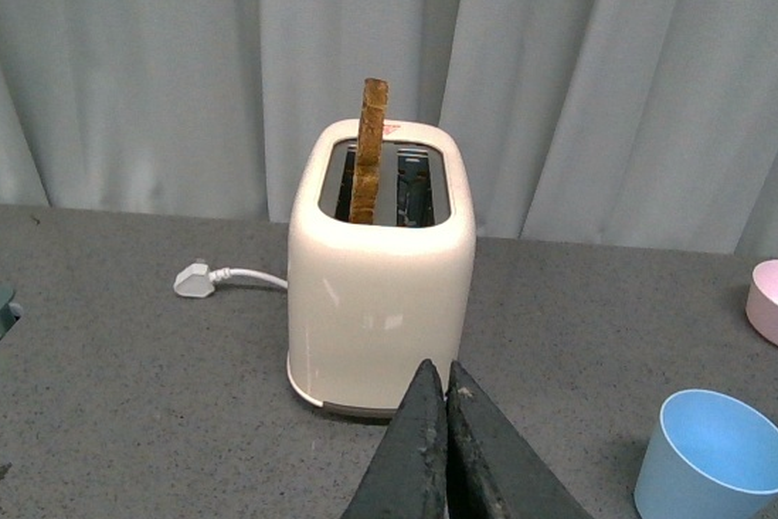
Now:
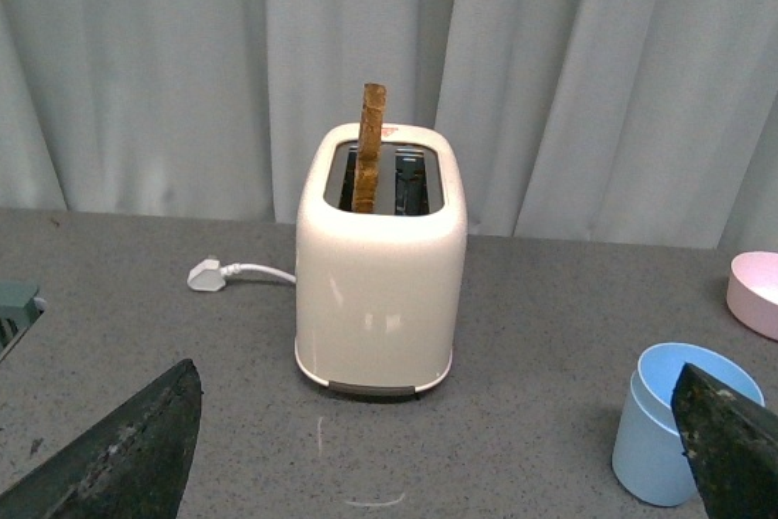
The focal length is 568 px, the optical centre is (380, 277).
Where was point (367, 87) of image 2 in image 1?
[368, 83]
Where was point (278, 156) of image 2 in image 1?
[272, 152]
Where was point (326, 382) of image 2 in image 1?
[320, 402]
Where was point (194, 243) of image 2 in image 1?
[183, 243]
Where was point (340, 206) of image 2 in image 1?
[337, 213]
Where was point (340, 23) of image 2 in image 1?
[339, 10]
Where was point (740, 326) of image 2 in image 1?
[761, 340]
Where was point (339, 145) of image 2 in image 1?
[336, 144]
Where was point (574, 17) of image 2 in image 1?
[591, 7]
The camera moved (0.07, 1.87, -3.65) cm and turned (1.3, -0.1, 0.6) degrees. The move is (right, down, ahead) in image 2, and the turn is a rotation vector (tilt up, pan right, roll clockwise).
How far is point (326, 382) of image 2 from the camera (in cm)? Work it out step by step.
In image 1: (320, 402)
Lens distortion: small
Without the rotation = (320, 402) rotated by (-1.3, 0.1, -0.6) degrees = (322, 416)
Shift in y = 416 - 382 = 34 px
Pixels from centre = 416 - 277 = 139 px
Depth = (focal length × move down - pixels from centre × move ahead) / shift = (568 × 1.87 - 139 × (-3.65)) / 34 = (1062.16 - (-507.35)) / 34 = 1569.51 / 34 = 46.2 cm
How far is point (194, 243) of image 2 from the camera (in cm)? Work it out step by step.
In image 1: (183, 243)
Lens distortion: small
Without the rotation = (183, 243) rotated by (-1.3, 0.1, -0.6) degrees = (184, 258)
Shift in y = 258 - 243 = 15 px
Pixels from centre = 258 - 277 = -19 px
Depth = (focal length × move down - pixels from centre × move ahead) / shift = (568 × 1.87 - (-19) × (-3.65)) / 15 = (1062.16 - 69.35) / 15 = 992.81 / 15 = 66.2 cm
